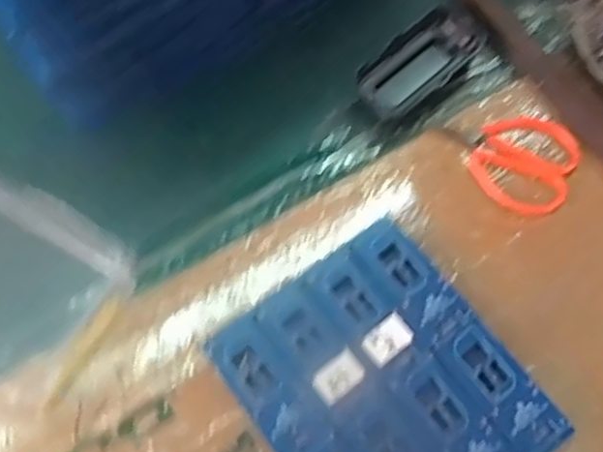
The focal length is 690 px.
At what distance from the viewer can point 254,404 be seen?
44.6 centimetres

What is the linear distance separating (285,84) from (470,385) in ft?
0.94

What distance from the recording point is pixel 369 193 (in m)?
0.53

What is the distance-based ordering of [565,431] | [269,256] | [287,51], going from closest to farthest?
[565,431], [269,256], [287,51]

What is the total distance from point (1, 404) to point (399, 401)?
266 millimetres

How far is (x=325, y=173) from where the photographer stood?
21.09 inches

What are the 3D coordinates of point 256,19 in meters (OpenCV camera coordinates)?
(-0.036, -0.166, 0.563)

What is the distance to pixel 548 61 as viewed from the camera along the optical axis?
0.55m

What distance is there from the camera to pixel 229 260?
49.6 centimetres

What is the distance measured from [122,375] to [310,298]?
0.14 m

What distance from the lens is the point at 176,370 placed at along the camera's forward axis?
467mm

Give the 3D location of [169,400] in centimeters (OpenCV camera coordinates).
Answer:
(-8.7, 11.6, 45.9)

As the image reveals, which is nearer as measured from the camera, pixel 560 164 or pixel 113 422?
pixel 113 422

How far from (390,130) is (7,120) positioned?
35.2cm

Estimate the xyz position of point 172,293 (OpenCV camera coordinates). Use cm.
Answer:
(-9.1, 4.8, 49.2)

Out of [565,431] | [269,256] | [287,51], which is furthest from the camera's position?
[287,51]

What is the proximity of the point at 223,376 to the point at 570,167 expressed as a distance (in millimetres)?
300

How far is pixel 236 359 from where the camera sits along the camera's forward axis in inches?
18.05

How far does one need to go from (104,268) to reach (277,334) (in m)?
0.14

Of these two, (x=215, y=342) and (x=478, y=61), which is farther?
(x=478, y=61)

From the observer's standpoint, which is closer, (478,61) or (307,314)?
(307,314)

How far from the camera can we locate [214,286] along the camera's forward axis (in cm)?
48.9

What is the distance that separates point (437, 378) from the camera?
0.45 meters
